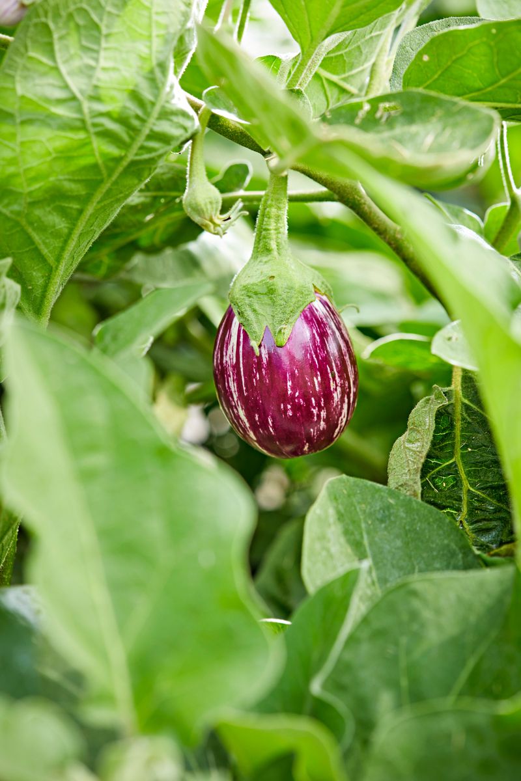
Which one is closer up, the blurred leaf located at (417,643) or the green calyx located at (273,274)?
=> blurred leaf
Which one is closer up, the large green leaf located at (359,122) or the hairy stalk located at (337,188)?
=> large green leaf
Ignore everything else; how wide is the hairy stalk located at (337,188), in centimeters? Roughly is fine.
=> 1
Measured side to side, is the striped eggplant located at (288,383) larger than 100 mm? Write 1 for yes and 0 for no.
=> 0
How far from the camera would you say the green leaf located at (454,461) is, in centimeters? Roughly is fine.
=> 67
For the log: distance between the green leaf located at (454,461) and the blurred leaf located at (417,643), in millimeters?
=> 189
